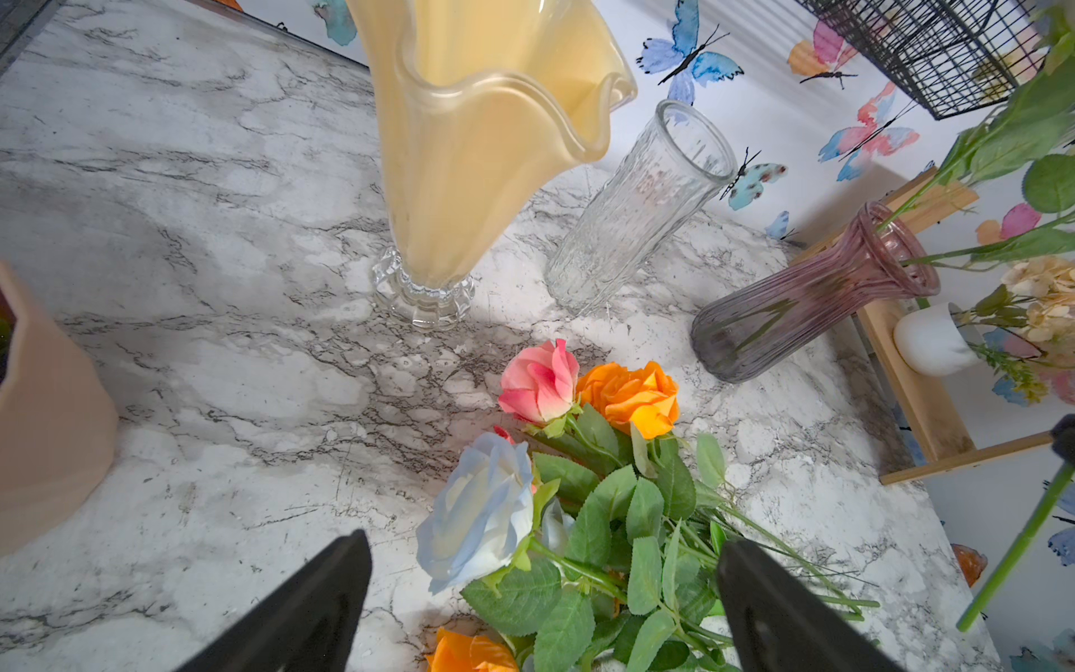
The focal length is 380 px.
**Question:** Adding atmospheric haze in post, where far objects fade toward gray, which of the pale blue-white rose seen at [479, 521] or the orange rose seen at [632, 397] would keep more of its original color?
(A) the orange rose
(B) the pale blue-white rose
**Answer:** B

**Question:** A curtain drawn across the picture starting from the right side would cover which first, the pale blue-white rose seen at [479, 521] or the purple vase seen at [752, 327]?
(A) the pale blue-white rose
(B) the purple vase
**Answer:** B

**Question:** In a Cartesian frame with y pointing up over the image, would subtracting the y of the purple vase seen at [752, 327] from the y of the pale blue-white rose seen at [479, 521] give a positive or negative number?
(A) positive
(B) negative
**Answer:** B

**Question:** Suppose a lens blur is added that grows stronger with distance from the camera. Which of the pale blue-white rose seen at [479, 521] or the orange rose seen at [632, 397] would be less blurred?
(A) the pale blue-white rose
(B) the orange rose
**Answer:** A

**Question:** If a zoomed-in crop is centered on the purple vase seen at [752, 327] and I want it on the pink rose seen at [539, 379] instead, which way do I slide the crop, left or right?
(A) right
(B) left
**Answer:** B

